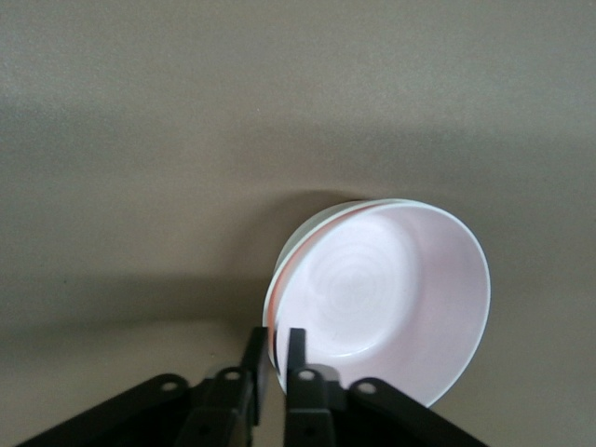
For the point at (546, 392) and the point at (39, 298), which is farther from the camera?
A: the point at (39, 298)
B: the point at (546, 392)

B: the point at (546, 392)

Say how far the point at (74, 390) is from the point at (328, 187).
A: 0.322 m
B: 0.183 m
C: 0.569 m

B: 0.183 m

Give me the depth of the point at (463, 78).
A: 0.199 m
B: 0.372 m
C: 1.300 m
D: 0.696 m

A: 0.199 m

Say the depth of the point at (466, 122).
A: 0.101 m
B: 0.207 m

B: 0.207 m

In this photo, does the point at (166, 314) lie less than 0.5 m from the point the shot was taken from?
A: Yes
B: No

A: Yes

